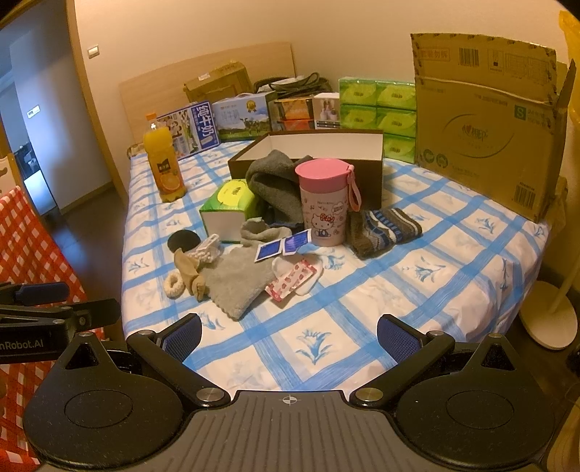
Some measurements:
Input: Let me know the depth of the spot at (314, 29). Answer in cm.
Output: It's about 141.9 cm away.
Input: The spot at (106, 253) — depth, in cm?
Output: I'd estimate 158.6 cm.
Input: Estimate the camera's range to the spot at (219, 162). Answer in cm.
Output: 95.3 cm.
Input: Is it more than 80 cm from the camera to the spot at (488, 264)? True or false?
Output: False.
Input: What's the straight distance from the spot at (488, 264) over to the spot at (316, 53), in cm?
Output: Somewhere around 184.6 cm.
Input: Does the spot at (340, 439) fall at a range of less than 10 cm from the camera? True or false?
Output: True.
